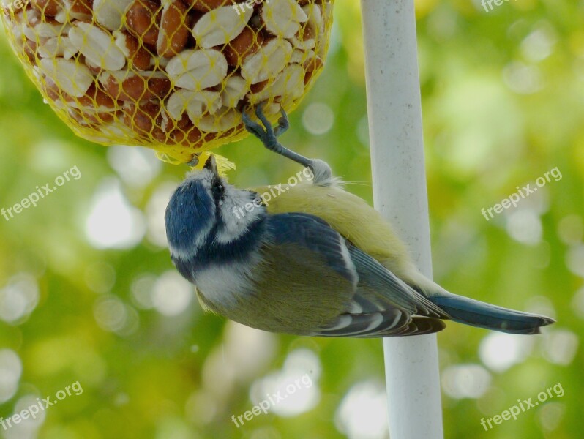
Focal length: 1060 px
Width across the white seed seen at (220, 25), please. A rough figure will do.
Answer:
0.01 metres
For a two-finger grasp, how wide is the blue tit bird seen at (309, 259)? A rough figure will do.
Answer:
0.05 metres
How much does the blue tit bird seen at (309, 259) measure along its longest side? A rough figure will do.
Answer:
0.12 metres
